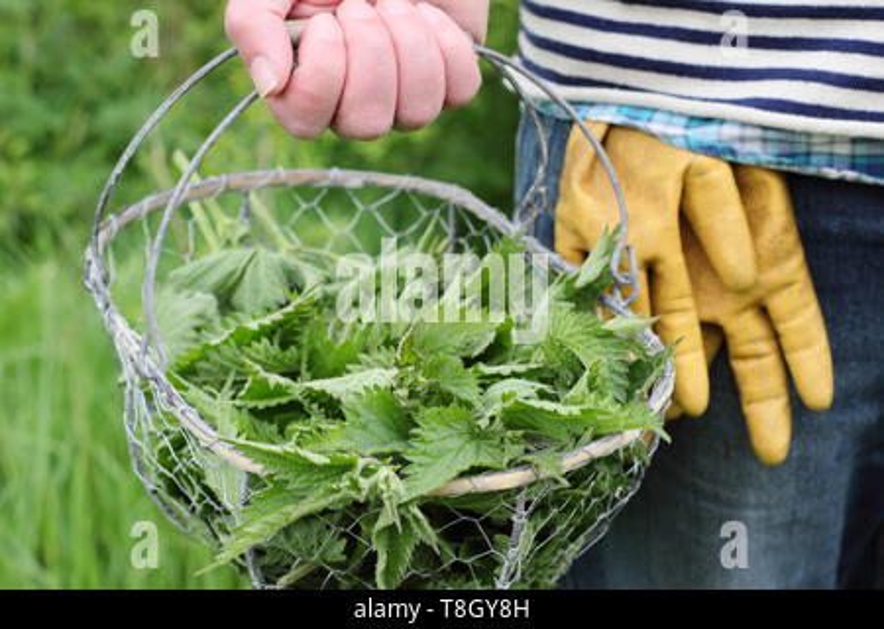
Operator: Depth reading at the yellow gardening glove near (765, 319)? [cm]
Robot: 80.6 cm
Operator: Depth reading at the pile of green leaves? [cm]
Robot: 68.4 cm
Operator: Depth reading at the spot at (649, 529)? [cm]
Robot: 90.9 cm
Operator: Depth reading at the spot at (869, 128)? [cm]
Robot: 74.5 cm
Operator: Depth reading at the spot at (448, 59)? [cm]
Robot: 69.4 cm
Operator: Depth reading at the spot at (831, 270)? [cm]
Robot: 80.3 cm
